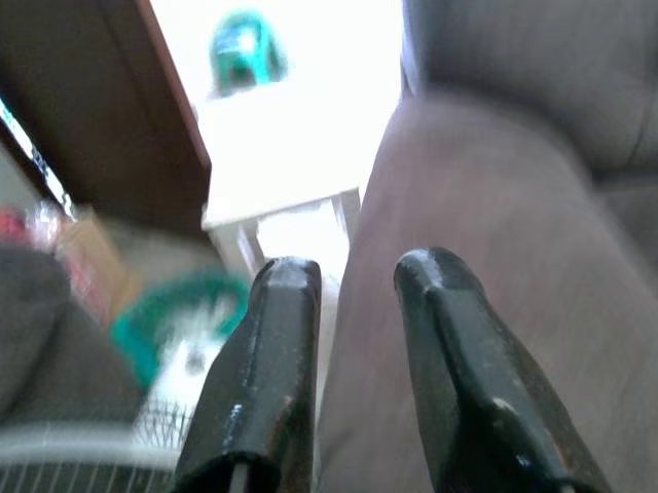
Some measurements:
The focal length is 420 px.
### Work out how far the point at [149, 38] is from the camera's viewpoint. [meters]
About 0.922 m.

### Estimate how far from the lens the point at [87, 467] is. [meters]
About 0.264 m.

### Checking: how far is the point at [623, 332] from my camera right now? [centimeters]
About 27.0 cm.

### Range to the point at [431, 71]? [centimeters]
About 61.6 cm.

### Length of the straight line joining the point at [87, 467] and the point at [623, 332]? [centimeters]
About 35.8 cm.

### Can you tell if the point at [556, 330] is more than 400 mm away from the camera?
No.

